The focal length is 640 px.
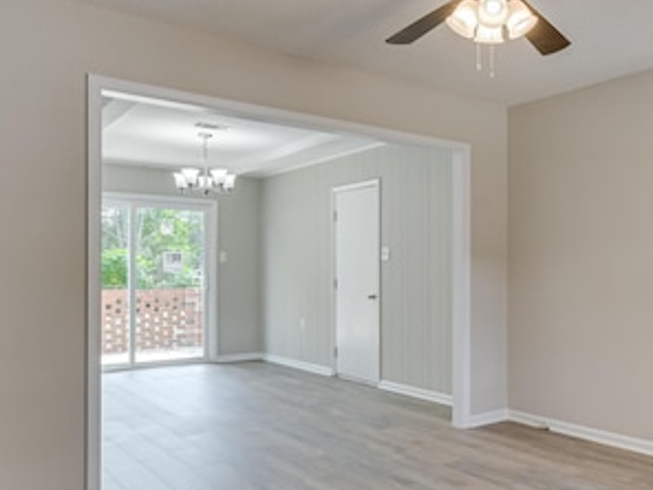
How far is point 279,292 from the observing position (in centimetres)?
832

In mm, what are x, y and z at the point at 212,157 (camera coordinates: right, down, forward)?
(-1231, -1004, 7796)

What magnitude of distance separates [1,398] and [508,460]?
8.72ft

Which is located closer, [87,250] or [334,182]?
[87,250]

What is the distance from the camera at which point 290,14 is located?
3.31 m

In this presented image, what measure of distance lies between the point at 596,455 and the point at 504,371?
1.17 m

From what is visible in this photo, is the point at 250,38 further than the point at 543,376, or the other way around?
the point at 543,376

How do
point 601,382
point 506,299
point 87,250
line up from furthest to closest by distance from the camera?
point 506,299 > point 601,382 > point 87,250

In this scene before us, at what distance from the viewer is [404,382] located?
596cm

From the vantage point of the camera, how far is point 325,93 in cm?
404

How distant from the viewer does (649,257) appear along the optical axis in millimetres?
3745

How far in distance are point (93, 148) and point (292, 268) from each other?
4750 mm

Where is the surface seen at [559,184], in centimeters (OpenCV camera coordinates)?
(171, -44, 442)

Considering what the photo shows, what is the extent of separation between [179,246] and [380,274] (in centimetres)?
313

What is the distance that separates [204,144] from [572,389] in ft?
14.6

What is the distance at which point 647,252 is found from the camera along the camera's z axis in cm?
376

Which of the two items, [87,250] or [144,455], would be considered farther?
[144,455]

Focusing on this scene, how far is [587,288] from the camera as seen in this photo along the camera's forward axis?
416 cm

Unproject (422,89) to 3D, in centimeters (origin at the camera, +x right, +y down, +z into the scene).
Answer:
(70, -110, 445)

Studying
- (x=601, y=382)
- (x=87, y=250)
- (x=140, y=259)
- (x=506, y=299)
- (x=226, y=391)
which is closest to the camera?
(x=87, y=250)

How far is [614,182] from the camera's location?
13.1ft

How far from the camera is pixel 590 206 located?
4.17 m

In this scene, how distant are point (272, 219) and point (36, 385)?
5.41 meters
